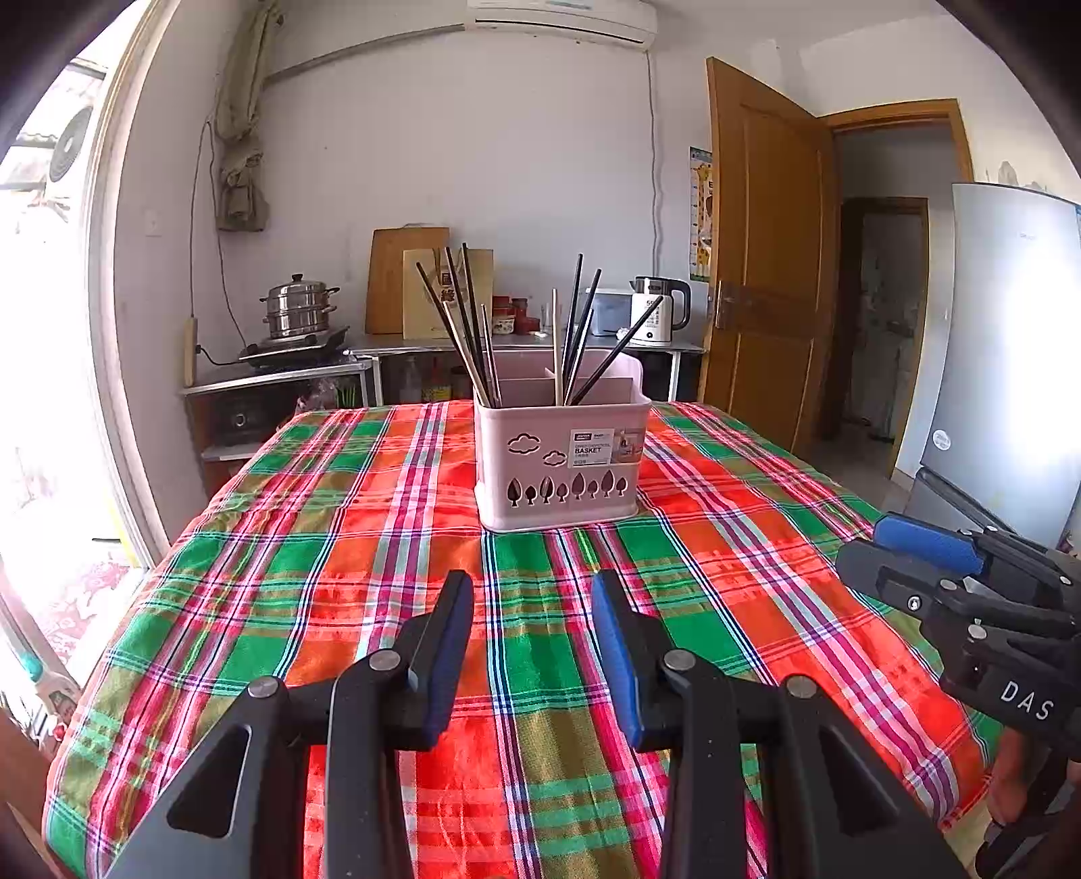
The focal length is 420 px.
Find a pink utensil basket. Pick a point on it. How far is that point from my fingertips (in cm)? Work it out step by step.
Where the fingertips would meet: pixel (534, 581), depth: about 13.1 cm
Pink utensil basket: pixel (549, 465), depth: about 34.1 cm
Ahead = object depth - fingertip depth = 34.1 - 13.1 = 21.0 cm
Right of the fingertips: about 1.2 cm
Down from the fingertips: about -4.1 cm
Distance = sqrt(ahead^2 + right^2 + down^2) = sqrt(21.0^2 + 1.2^2 + (-4.1)^2) = 21.4 cm
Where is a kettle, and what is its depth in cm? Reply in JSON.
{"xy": [659, 328], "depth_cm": 127.5}
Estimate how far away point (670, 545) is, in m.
0.337
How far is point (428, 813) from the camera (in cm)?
13.6
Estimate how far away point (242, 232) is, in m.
1.174
